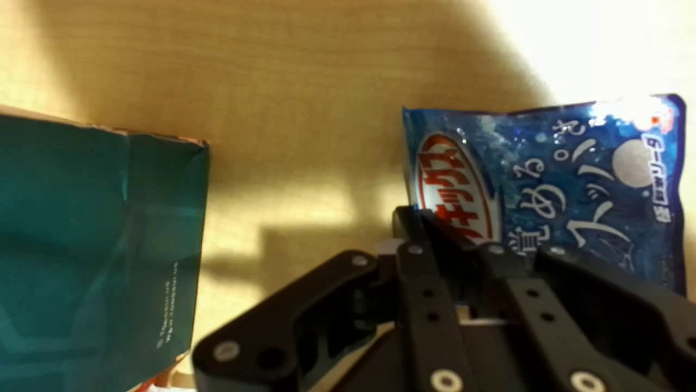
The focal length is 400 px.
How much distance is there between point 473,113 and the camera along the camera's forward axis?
17.1 centimetres

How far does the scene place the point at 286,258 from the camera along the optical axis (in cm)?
20.3

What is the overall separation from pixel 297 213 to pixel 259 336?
0.370 ft

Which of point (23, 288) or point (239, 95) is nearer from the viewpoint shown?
point (23, 288)

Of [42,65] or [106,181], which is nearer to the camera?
[106,181]

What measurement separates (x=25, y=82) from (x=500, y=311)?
0.283 m

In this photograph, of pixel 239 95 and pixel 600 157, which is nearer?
pixel 600 157

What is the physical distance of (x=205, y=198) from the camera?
208 millimetres

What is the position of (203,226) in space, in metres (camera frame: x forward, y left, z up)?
(0.210, 0.078, -0.016)

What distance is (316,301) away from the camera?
101mm

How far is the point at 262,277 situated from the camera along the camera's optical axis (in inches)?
8.13

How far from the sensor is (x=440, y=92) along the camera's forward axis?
0.593ft

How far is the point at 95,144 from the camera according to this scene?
0.131 m

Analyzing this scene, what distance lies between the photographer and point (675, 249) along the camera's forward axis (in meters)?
0.158

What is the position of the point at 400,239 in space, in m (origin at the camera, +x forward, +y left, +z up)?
(0.153, -0.019, -0.016)

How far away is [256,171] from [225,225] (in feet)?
0.111
